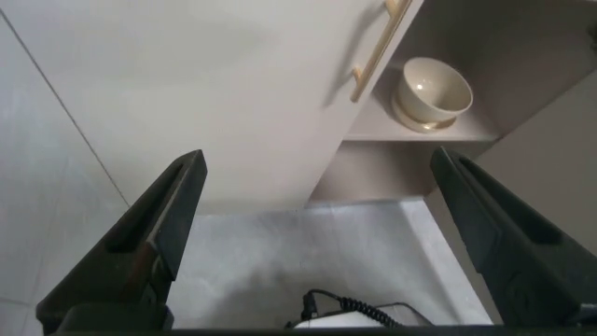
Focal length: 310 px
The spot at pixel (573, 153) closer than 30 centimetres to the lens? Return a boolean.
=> False
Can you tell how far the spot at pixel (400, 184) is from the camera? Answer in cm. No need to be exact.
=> Its depth is about 87 centimetres.
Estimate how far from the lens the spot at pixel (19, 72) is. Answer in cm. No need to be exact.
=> I'd say 28 centimetres.
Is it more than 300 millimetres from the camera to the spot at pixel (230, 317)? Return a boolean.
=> True
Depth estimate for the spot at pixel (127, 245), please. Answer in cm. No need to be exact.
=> 9 centimetres.
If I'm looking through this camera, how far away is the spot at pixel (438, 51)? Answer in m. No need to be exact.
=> Estimated at 0.77 metres.
